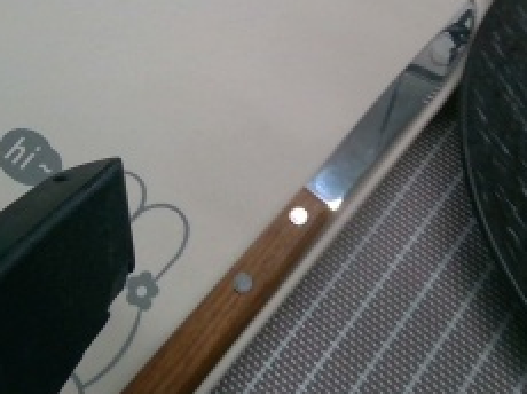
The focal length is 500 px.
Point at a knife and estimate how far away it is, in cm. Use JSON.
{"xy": [172, 374], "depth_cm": 14.0}
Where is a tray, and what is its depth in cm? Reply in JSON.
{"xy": [170, 19], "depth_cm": 21.1}
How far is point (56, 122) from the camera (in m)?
0.193
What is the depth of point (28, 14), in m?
0.216
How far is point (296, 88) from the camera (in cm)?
19.4
